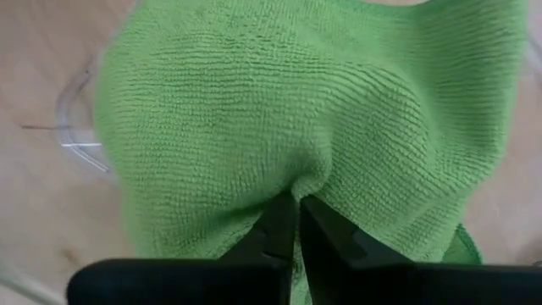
the green towel at (279, 94) depth value - 8.9 cm.
the point at (481, 152) camera distance - 10.1 cm.
distance camera to the point at (183, 220) - 9.2 cm.
the point at (487, 17) depth from viewpoint - 9.4 cm.
